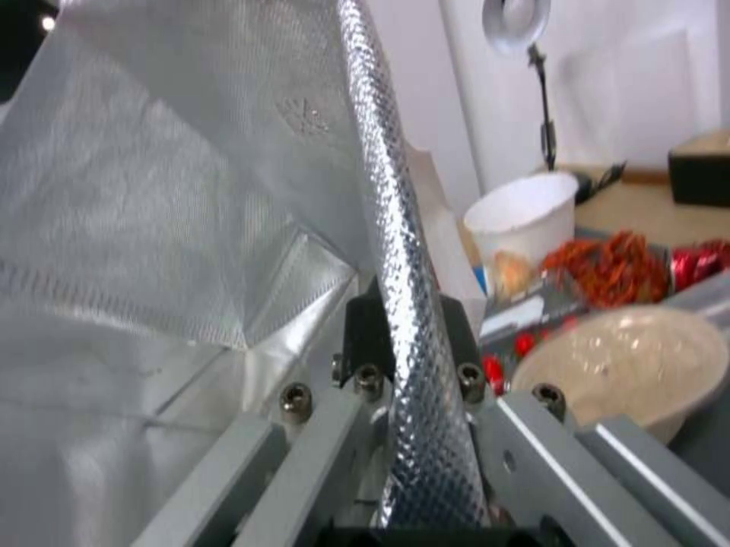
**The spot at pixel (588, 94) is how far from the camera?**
901 mm

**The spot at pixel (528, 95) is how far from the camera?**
1104 mm

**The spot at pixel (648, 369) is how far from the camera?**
404 mm

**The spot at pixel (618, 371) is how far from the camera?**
424 mm

